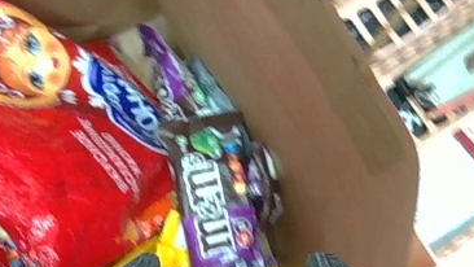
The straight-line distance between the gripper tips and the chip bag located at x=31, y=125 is 20.5 cm.
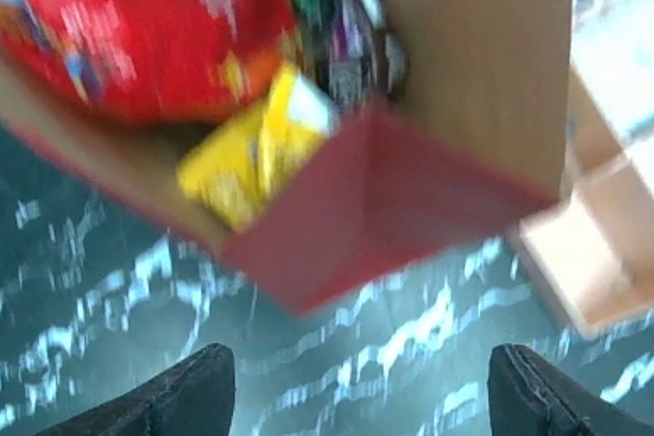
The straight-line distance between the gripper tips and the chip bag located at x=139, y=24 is 18.8 cm.
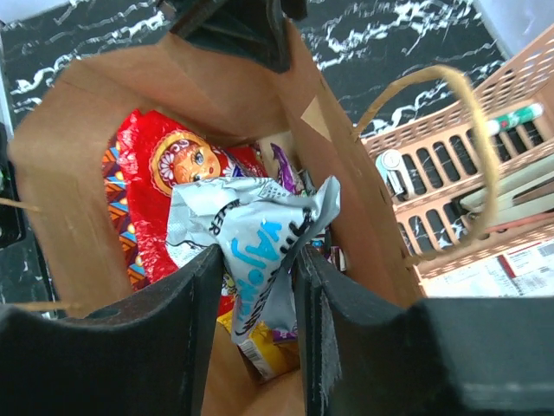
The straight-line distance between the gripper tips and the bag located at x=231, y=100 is 21.3 cm.
